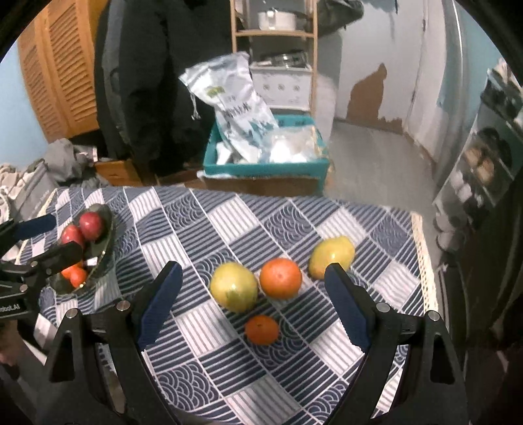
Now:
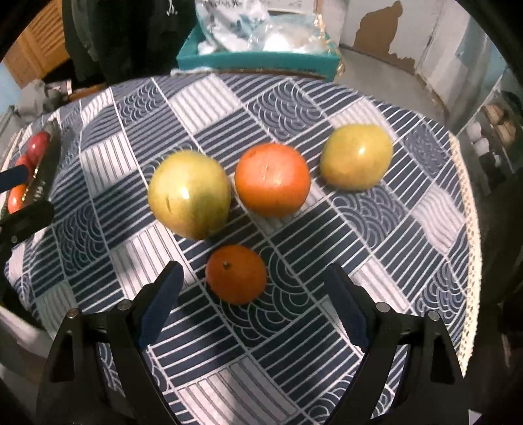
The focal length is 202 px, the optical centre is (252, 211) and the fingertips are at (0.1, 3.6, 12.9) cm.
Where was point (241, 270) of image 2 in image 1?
[266, 327]
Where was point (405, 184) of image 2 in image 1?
[369, 266]
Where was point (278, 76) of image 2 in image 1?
[283, 198]
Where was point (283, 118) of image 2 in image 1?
[286, 232]
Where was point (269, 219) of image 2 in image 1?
[279, 300]
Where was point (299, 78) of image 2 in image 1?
[297, 198]
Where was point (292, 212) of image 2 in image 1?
[292, 296]
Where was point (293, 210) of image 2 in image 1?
[293, 295]
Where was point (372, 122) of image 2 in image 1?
[346, 228]
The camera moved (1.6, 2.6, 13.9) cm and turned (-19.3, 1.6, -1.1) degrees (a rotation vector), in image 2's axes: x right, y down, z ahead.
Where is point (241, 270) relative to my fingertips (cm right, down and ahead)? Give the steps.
In image 1: (266, 327)
Lens distortion: too large to triangulate
Depth by eye: about 13.2 cm
Right of the camera = (x - centre x) * depth / focal length = (241 - 252) * 13.2 / 202 = -0.7 cm
Down from the camera = (y - centre y) * depth / focal length = (270 - 211) * 13.2 / 202 = 3.9 cm
Offset = (right, down, depth) - fingertips = (-0.7, 3.9, 13.2) - (0.1, 3.6, 12.9) = (-0.8, 0.3, 0.3) cm
Would the fingertips close on that exact spot? yes
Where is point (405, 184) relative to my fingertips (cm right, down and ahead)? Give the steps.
In image 1: (369, 266)
Lens distortion: too large to triangulate
Depth by eye: about 18.9 cm
Right of the camera: about 18.2 cm
Down from the camera: about -3.3 cm
Offset = (right, down, depth) - fingertips = (18.2, -3.3, 18.9) - (0.1, 3.6, 12.9) = (18.1, -6.9, 6.0) cm
Would the fingertips close on that exact spot? no
